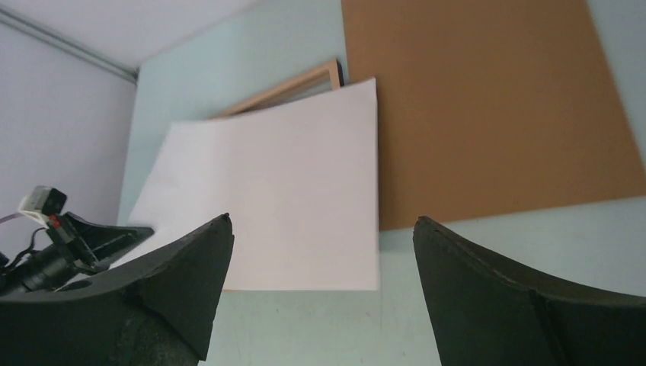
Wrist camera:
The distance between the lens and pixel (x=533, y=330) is sixty-four millimetres.
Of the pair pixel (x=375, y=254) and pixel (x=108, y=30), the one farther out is pixel (x=108, y=30).
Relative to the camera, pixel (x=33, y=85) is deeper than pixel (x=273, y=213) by two hundred one millimetres.
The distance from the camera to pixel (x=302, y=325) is four hundred eighty millimetres.
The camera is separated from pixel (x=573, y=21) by three hundred seventy-eight millimetres.
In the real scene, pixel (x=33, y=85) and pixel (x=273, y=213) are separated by six hundred seventy millimetres, point to point.
